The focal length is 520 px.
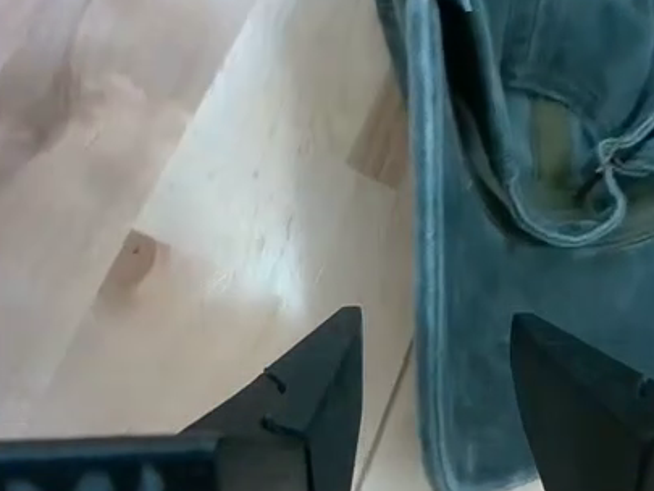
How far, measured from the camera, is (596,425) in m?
0.07

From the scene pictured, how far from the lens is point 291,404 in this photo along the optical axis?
0.07 meters

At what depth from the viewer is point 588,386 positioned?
68 mm

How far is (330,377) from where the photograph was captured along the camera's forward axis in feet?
0.24

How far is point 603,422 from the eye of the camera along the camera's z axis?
6.4 cm

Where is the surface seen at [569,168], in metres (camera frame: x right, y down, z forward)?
(0.086, -0.027, 0.175)

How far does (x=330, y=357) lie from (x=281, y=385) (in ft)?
0.03

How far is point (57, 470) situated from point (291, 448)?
0.03 m

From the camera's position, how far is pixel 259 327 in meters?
0.17

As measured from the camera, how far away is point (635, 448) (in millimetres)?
57

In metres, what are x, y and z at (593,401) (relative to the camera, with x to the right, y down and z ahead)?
(0.036, 0.021, 0.066)

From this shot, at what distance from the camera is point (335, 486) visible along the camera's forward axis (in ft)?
0.26

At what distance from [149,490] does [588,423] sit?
5.8 centimetres

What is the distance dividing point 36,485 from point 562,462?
0.07 m

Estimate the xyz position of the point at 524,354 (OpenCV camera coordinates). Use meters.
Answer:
(0.036, 0.020, 0.092)

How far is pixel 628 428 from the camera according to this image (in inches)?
2.29
